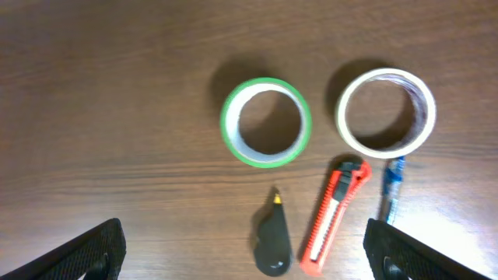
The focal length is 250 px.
* **the green tape roll at (x=257, y=85) from fingertips, gripper axes:** Right by 9 mm, up by 14 mm, forward by 186 mm
